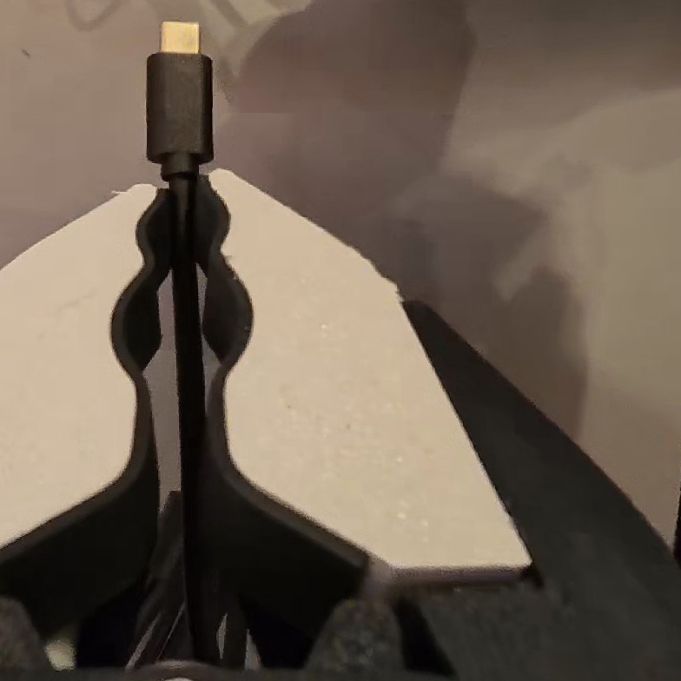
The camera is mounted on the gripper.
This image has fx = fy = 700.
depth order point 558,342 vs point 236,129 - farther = point 558,342
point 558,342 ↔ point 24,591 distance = 0.225 m
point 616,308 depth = 0.271 m
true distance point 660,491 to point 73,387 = 0.241 m
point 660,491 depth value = 0.275 m
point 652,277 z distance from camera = 0.276 m
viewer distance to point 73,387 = 0.078 m
